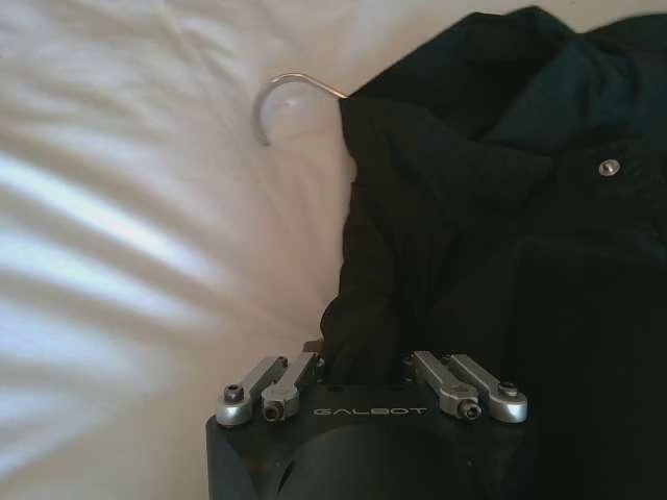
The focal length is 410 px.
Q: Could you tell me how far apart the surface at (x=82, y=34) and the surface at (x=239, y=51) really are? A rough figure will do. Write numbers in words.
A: One hundred thirty-four millimetres.
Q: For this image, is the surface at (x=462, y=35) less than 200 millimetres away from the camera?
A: No.
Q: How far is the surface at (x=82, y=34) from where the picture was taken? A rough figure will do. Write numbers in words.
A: Three hundred twenty-four millimetres.
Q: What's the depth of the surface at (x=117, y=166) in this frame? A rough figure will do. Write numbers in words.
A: Two hundred forty-seven millimetres.
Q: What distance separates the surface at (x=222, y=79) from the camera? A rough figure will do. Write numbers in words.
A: Two hundred eighty-five millimetres.
